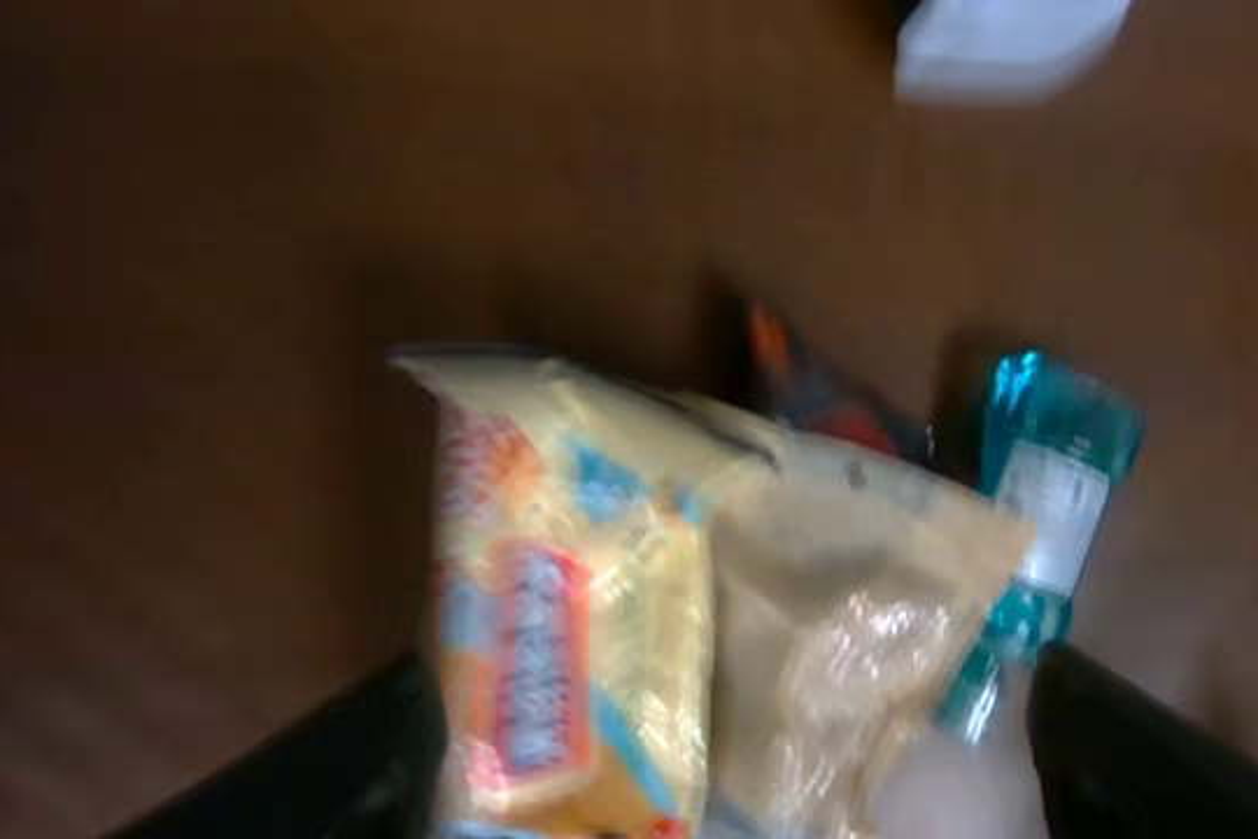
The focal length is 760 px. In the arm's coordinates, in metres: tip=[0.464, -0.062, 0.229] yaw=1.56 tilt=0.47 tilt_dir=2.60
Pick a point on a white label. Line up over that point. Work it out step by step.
White label: pixel (1051, 490)
Spot straight below the gripper: (608, 484)
Gap right in the picture ≈ 0.201 m
Gap up in the picture ≈ -0.010 m
Picture right, in the arm's axes = (cos(yaw), sin(yaw)) = (cos(1.56), sin(1.56)) = (0.011, 1.000)
Picture up, in the arm's axes = (-sin(yaw), cos(yaw)) = (-1.000, 0.011)
Move = gap right × picture right + gap up × picture up = 0.201 × (0.011, 1.000) + (-0.010) × (-1.000, 0.011) = (0.012, 0.201) m
New position = tip + move = (0.464, -0.062) + (0.012, 0.201) = (0.476, 0.139) m
Length of the move = √(0.012² + 0.201²) = 0.201 m
Lined up before moving (within 0.02 m)? 0.201 ≥ 0.02, so no
